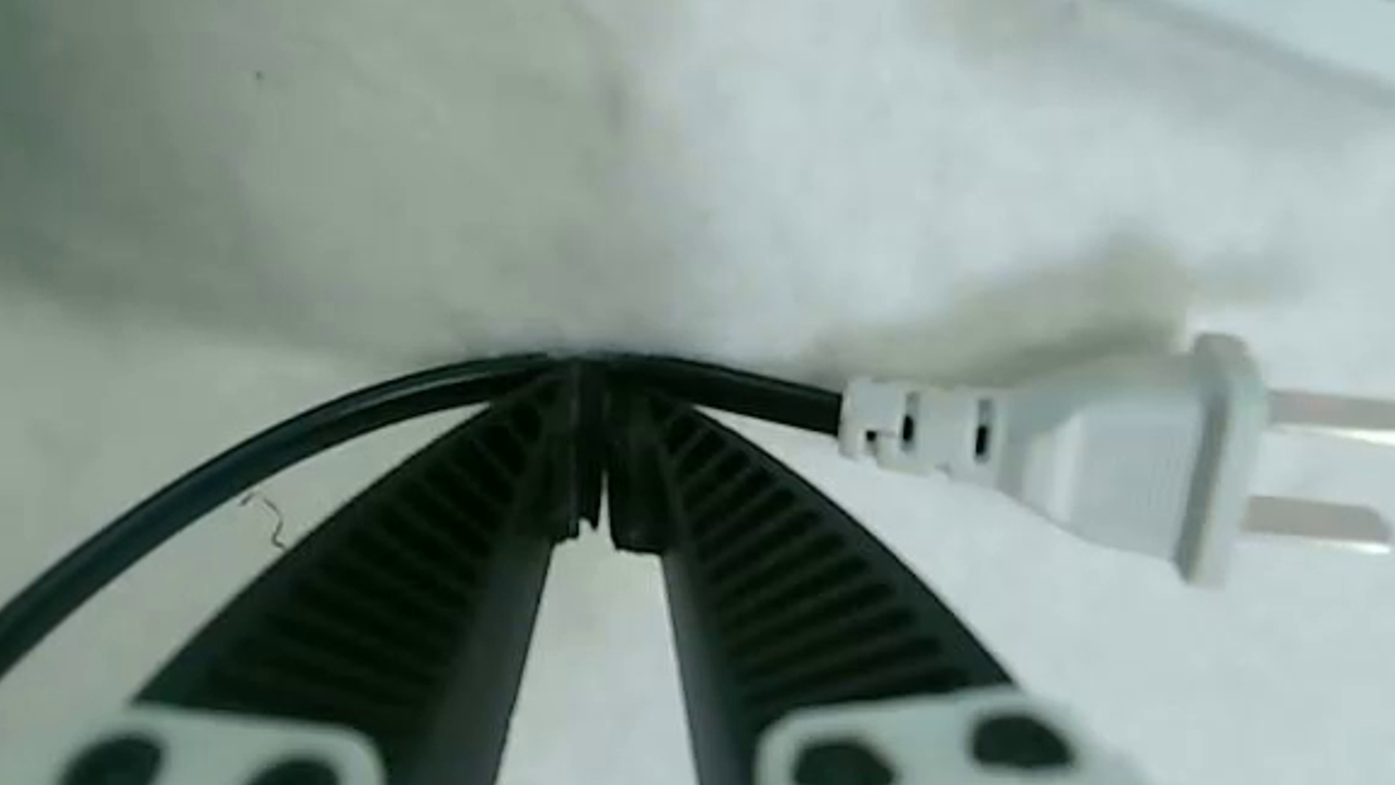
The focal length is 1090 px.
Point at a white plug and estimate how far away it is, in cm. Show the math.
Location: (1124, 447)
Opposite edges: (1092, 539), (1160, 355)
Size in the image = √((1160 - 1092)² + (539 - 355)²) = 196 px
True size ≈ 2.4 cm
Depth = focal length × true size / size in the image = 1090 × 2.4 / 196 = 13.3 cm
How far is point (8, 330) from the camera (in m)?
0.144
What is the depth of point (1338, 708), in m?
0.175
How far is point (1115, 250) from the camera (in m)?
0.138
